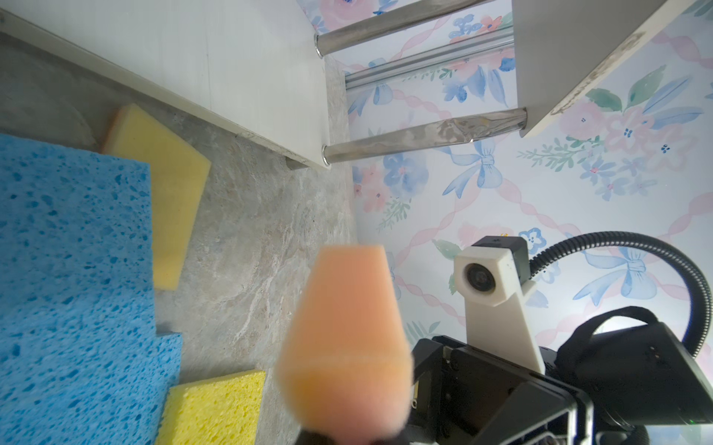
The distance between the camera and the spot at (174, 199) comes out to 20.6cm.
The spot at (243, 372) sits 27.2cm from the camera.
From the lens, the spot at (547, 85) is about 24.1cm away.
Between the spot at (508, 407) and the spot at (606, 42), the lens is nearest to the spot at (508, 407).
